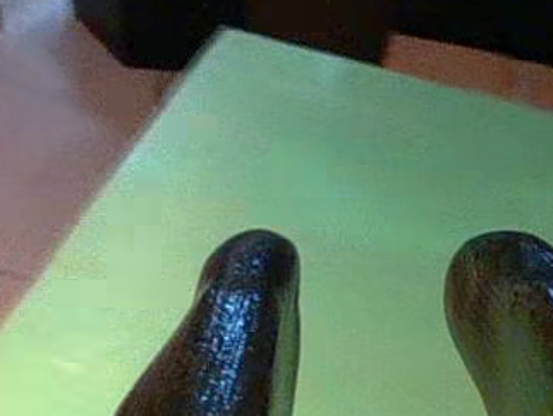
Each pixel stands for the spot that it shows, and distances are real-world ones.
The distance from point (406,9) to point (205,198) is 0.56 m.
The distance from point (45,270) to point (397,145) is 0.26 m.
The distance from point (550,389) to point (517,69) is 0.84 m.
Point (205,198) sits 0.43 m from the camera.
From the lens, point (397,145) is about 0.50 m away.
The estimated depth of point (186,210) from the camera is 0.41 m.
